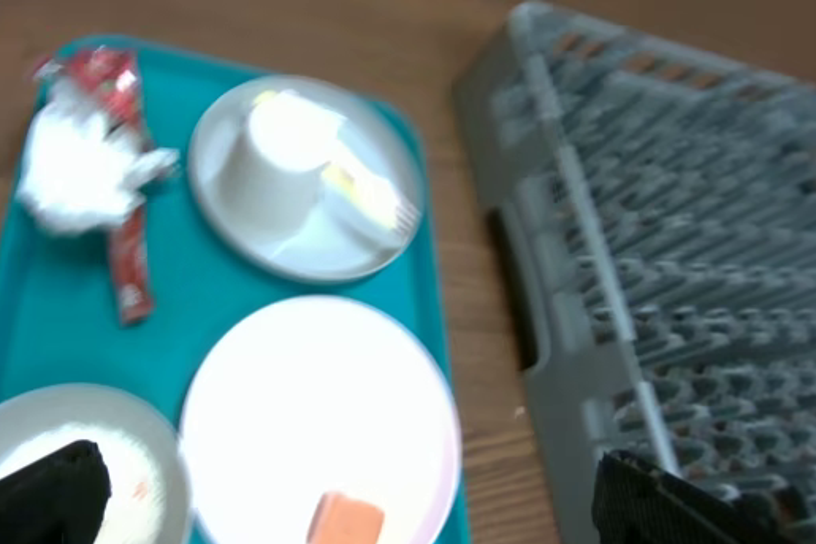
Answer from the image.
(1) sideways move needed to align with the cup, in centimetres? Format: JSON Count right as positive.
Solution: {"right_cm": -4}
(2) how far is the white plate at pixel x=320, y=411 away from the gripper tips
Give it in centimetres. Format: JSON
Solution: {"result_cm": 26}
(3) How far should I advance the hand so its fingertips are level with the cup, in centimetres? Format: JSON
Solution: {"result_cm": 25}
